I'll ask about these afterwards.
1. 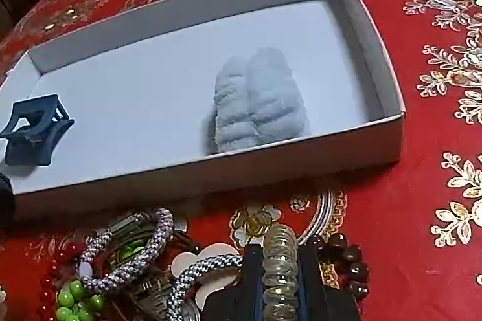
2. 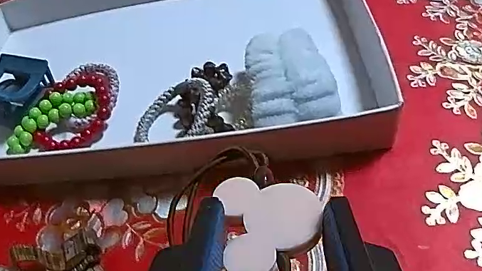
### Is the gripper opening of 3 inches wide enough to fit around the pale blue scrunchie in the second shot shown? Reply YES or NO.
YES

